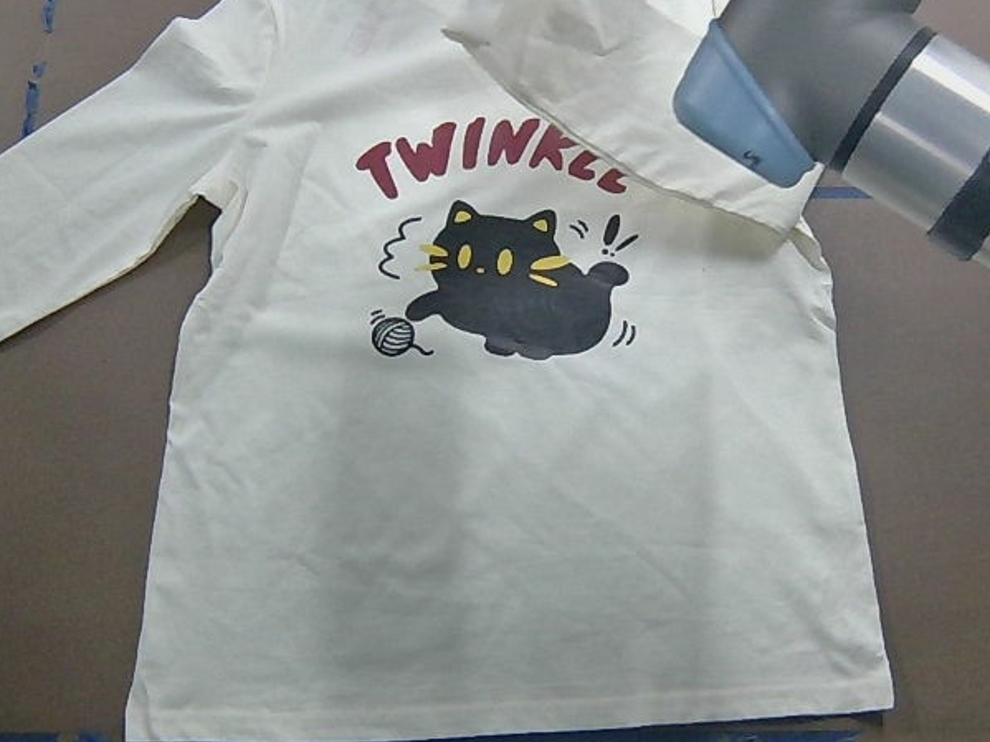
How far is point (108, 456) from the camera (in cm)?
82.1
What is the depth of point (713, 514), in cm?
80.9
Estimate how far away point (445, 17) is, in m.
0.945
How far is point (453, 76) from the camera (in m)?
0.930
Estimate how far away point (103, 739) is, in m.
0.754
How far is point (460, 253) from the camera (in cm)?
87.5
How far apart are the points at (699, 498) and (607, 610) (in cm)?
10.2
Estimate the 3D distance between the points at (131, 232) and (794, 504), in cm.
53.6
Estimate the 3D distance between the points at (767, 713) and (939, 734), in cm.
11.3
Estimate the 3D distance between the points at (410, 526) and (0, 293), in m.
0.357
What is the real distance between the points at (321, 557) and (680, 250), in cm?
34.6
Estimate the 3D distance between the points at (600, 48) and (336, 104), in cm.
22.6
